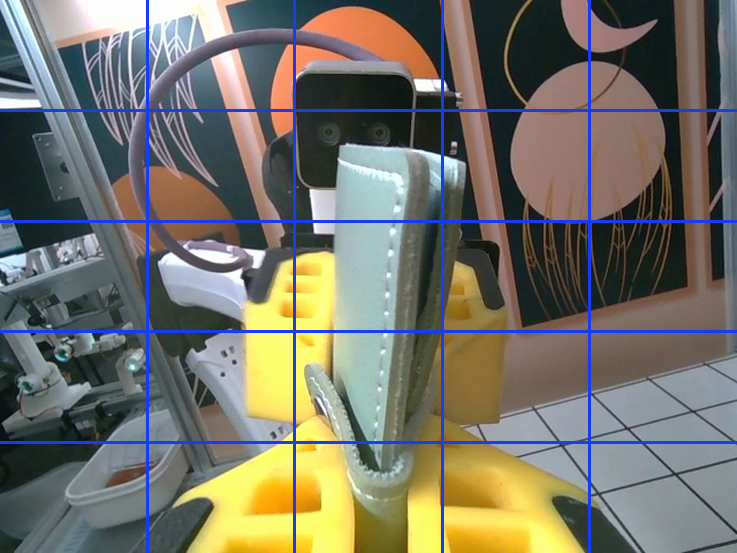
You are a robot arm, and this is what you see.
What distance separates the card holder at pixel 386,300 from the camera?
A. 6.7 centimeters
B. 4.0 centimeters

A. 6.7 centimeters

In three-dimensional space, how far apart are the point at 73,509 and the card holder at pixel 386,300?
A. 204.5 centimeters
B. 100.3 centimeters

B. 100.3 centimeters

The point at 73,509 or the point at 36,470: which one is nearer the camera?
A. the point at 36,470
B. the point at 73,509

B. the point at 73,509

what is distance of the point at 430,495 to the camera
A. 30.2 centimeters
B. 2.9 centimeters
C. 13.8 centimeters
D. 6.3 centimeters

D. 6.3 centimeters

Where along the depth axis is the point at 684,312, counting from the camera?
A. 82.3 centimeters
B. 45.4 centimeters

A. 82.3 centimeters

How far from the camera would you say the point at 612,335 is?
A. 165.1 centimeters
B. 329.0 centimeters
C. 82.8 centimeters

C. 82.8 centimeters

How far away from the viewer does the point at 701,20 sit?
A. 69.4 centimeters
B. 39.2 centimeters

A. 69.4 centimeters

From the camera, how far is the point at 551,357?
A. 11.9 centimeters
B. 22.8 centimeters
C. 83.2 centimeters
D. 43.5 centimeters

C. 83.2 centimeters

